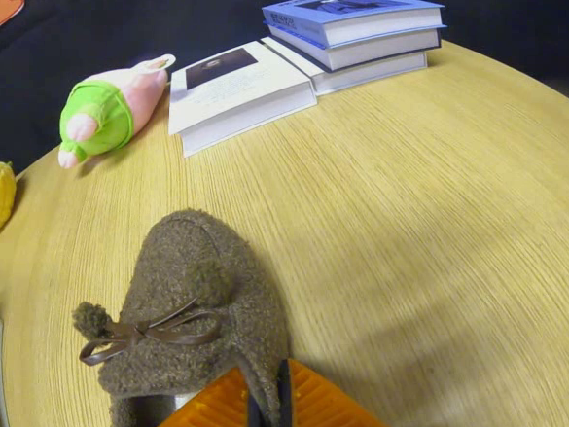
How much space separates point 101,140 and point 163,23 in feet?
1.197

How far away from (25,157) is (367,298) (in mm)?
872

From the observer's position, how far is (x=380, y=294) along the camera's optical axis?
6.77 inches

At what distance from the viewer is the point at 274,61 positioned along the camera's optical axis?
1.179 ft

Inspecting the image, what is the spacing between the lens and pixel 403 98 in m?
0.293

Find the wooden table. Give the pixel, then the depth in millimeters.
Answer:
(438,238), 185 millimeters

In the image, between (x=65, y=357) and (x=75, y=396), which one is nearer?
(x=75, y=396)

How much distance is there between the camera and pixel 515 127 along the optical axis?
23.1 centimetres

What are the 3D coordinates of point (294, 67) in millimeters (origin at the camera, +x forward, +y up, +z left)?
(334, 194, -13)

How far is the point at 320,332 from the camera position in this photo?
0.166 meters

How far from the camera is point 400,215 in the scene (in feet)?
0.675

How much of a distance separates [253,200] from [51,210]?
1.075 feet

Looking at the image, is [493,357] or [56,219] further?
[56,219]

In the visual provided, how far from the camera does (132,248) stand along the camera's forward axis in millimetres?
258

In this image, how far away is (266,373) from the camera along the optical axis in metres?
0.117

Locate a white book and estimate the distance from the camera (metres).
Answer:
(236, 94), 0.319 metres

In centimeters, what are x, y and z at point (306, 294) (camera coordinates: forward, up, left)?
(18.5, -5.5, -1.4)

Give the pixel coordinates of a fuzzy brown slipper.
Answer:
(195, 297)

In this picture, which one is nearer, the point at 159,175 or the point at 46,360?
the point at 46,360

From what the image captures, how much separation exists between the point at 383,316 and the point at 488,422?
95 millimetres
